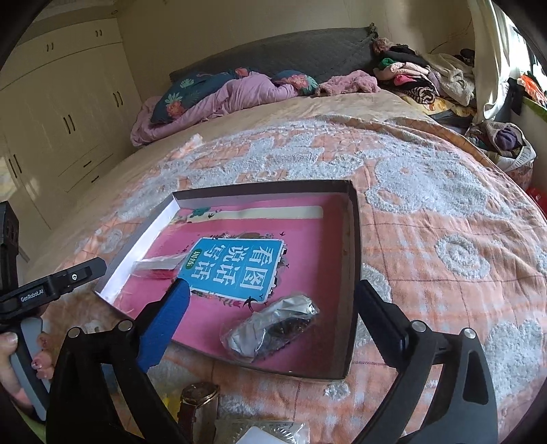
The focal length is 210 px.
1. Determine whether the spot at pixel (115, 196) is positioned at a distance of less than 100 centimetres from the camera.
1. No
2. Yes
2
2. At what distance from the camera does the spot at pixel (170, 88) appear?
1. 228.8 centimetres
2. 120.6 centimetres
2
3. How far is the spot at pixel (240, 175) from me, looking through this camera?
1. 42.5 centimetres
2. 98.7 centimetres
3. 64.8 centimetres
1
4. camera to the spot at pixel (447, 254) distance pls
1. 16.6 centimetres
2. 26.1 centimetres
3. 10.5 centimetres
1
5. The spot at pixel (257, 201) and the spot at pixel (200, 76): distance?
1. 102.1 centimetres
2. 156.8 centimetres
2
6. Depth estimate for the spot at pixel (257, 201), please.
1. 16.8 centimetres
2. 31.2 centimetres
2
